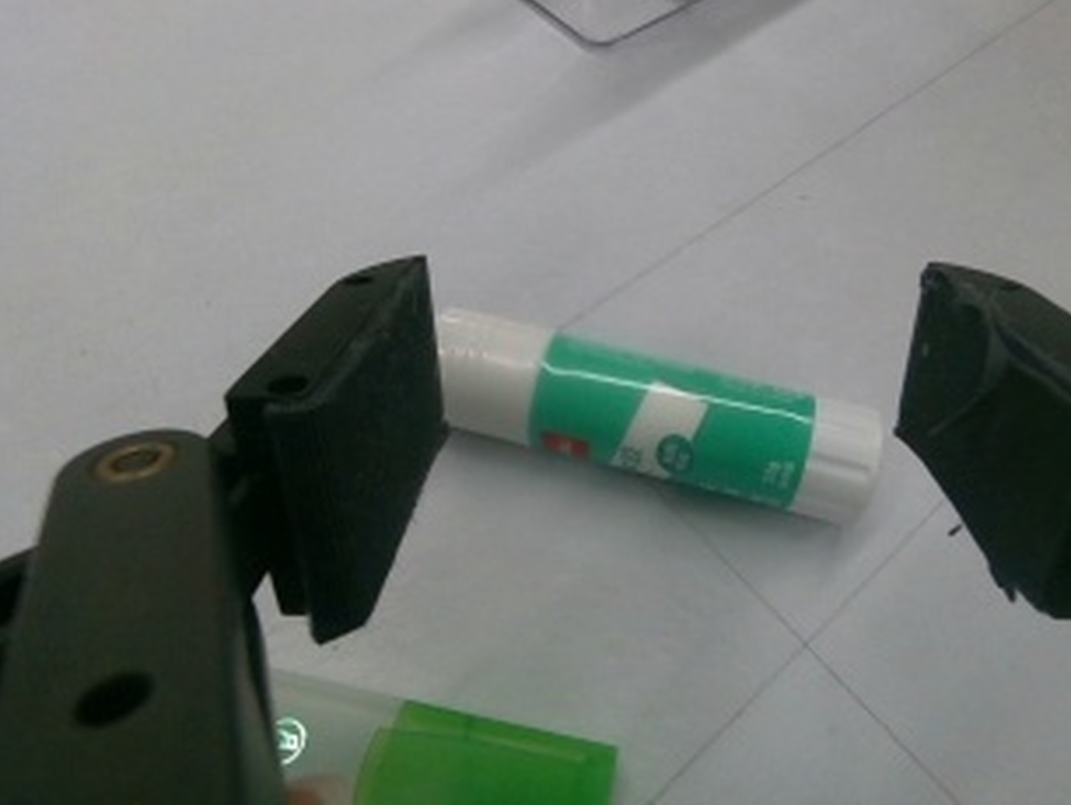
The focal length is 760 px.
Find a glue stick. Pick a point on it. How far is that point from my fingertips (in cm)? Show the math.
Where the fingertips would meet: at (656, 352), depth ≈ 10.8 cm
Glue stick: at (670, 421), depth ≈ 15.2 cm
Ahead = object depth − fingertip depth = 15.2 − 10.8 = 4.4 cm
Right of the fingertips ≈ 0.5 cm
Down from the fingertips ≈ 1.2 cm
Total distance = √(ahead² + right² + down²) = √(4.4² + 0.5² + 1.2²) = 4.6 cm
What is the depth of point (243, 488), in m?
0.079
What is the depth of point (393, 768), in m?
0.126
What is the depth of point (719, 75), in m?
0.246
